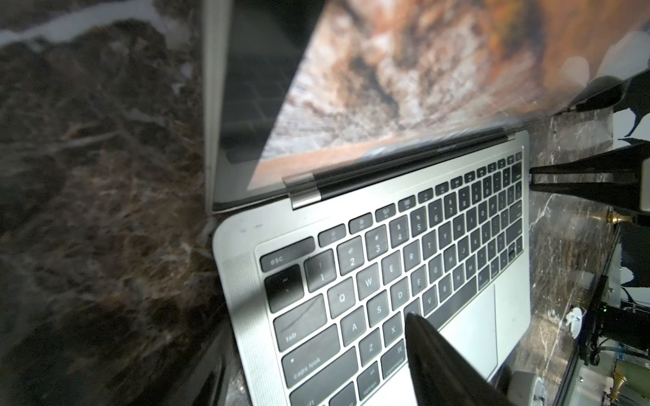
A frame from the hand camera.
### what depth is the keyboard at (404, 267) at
Approximately 5.7 in.

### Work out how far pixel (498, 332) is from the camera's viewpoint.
Approximately 9.0 in.

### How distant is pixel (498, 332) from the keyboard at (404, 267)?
Approximately 6.9 in.

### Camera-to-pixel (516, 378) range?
Approximately 10.2 in.

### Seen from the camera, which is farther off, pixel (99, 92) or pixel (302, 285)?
Pixel (302, 285).

